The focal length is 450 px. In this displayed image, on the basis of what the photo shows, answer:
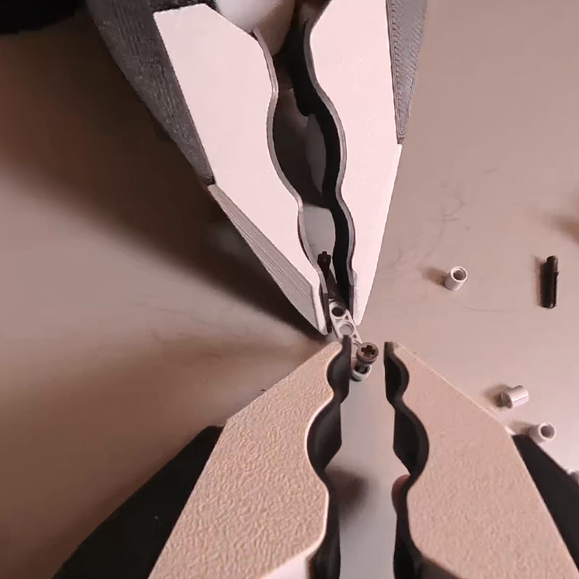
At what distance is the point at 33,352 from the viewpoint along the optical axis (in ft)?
0.583

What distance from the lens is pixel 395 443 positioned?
4.08 inches

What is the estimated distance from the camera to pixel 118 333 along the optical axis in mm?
181

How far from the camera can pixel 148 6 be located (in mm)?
138

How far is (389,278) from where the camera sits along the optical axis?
0.191 metres

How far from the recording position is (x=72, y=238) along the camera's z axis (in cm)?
19.9

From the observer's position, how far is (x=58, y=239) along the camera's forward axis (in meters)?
0.199

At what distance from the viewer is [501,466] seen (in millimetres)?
74

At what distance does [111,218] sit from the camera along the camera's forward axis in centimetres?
20.4
